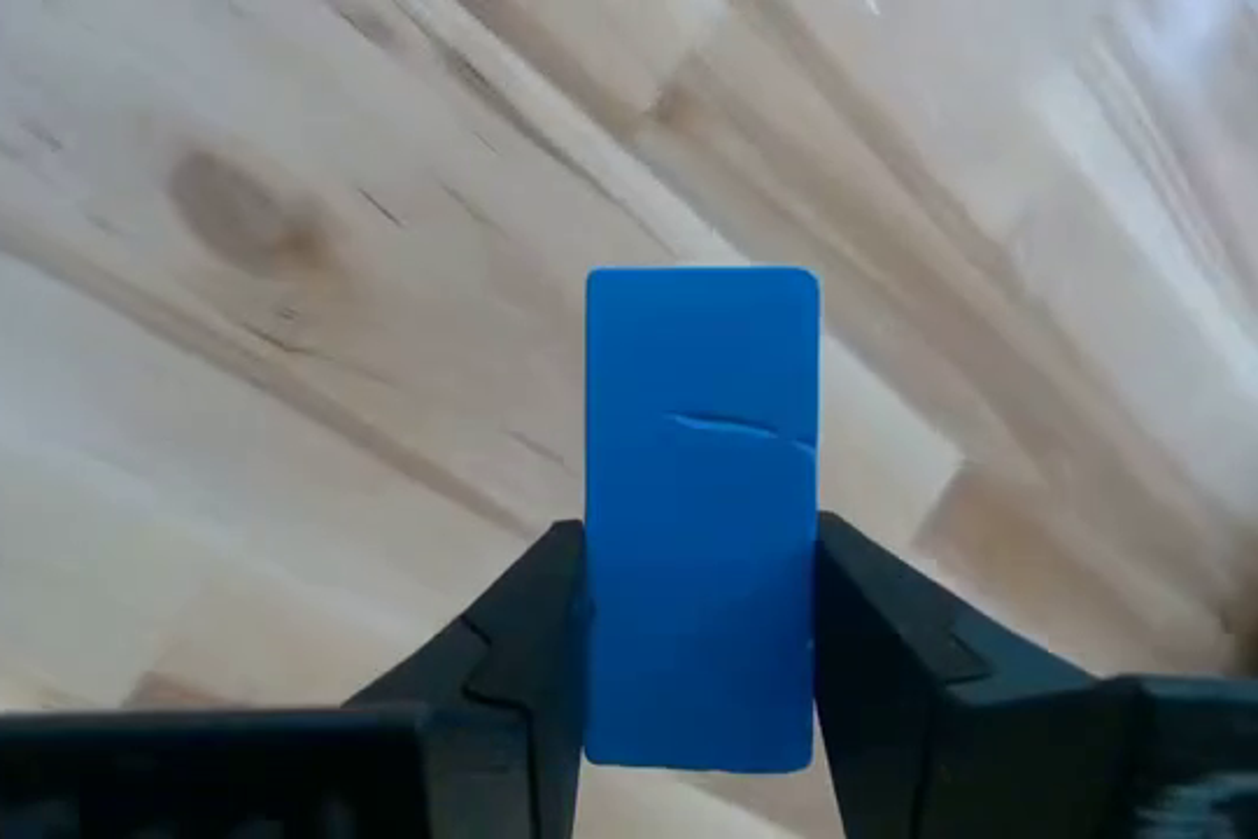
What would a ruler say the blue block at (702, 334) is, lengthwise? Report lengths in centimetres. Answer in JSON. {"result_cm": 6.0}
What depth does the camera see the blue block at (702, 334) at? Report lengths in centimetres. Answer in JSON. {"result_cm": 9.2}
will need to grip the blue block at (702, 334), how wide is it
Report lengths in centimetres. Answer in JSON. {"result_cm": 2.8}
